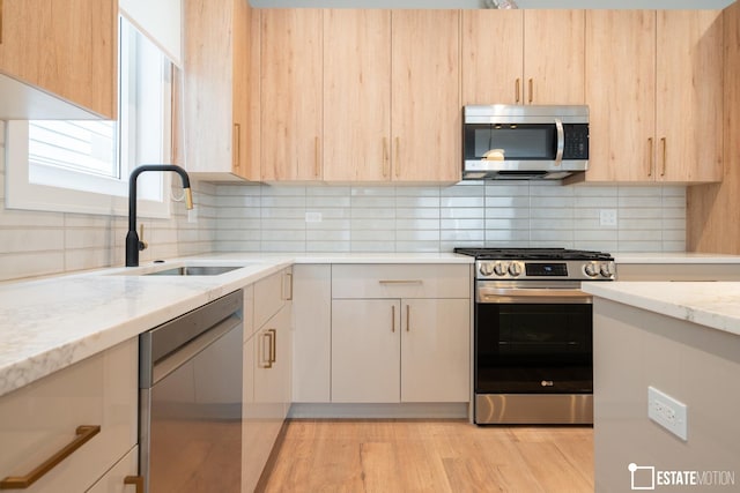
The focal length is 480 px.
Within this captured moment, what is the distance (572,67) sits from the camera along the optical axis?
9.32 ft

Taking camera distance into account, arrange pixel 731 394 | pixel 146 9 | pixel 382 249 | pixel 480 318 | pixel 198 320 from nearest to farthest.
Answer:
pixel 731 394 → pixel 198 320 → pixel 146 9 → pixel 480 318 → pixel 382 249

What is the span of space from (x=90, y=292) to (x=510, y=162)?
2298 mm

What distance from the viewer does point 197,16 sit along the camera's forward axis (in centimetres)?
253

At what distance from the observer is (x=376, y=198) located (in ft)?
10.5

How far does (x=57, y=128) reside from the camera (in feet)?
5.66

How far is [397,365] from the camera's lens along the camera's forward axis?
2.58 meters

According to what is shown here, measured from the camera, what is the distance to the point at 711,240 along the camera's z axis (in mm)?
3021

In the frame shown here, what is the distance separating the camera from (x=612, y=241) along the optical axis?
10.6 feet

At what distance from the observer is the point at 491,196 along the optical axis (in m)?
3.20

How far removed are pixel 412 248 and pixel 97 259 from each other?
6.27 ft

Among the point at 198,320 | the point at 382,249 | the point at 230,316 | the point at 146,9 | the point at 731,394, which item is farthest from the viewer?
the point at 382,249

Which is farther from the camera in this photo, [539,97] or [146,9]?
[539,97]

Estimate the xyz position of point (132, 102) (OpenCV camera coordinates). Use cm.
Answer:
(-115, -70, 231)

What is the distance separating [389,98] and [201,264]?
143 centimetres

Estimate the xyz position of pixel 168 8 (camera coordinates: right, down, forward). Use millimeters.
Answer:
(-977, -1153, 2320)

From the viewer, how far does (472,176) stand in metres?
2.87

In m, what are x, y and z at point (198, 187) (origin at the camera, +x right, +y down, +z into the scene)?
(-1.02, -0.35, 2.86)

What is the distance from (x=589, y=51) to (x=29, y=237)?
2.94 m

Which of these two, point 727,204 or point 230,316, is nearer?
point 230,316

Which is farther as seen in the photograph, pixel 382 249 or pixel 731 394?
pixel 382 249

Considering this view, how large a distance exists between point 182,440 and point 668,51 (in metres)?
3.28

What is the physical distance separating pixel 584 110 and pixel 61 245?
2.69m
